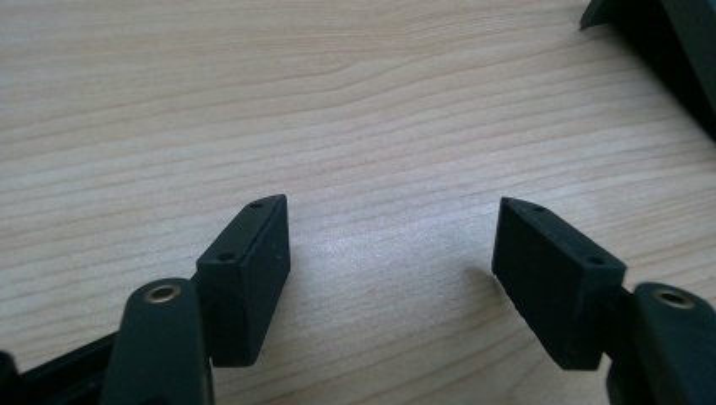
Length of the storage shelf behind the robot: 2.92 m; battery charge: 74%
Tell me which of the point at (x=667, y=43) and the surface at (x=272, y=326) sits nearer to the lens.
surface at (x=272, y=326)
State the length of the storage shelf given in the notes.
The storage shelf is listed as 2.92 m long.
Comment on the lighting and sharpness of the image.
Soft, slightly dim light; a little blurry
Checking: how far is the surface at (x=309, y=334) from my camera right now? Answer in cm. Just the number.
10.0
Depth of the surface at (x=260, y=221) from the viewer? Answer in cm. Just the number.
7.9
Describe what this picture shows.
The two black jaws of an open gripper are held over a light wood-grain surface, with part of a dark object visible in the top right corner.
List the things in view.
Black gripper jaws, wood-grain surface, dark object at the corner
